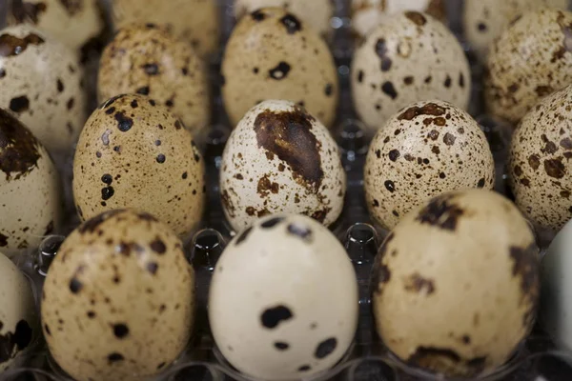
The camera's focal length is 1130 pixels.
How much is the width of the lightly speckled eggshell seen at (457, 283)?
2.6 centimeters
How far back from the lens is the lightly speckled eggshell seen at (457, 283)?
17.2 centimeters
